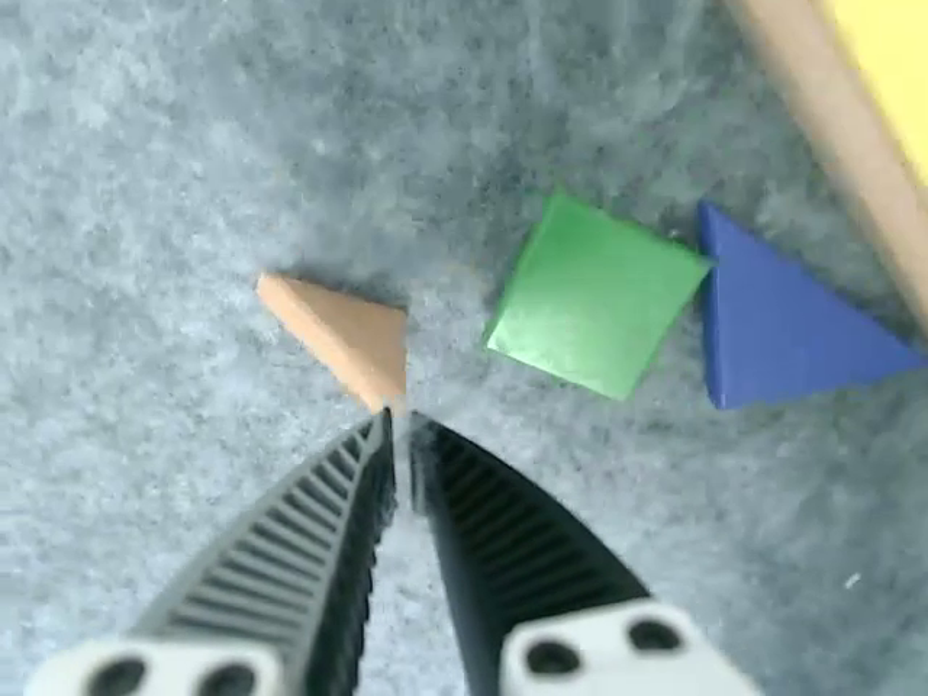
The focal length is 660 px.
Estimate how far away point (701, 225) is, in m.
0.143
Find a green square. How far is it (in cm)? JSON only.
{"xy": [598, 289], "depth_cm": 14.1}
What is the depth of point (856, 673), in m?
0.200
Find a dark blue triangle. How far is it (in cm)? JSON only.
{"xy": [785, 340], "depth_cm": 14.6}
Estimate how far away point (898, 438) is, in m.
0.162
